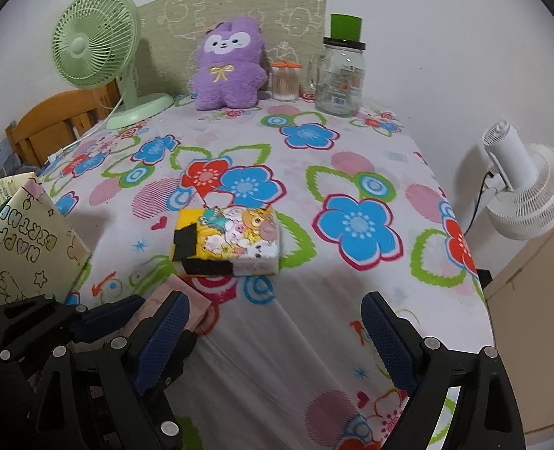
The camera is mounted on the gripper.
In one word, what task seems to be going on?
Grasping
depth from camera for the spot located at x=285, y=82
approximately 39.7cm
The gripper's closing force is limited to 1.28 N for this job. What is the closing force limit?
1.28 N
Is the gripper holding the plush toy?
No, it isn't.
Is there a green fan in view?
Yes, a green fan stands at the back left.
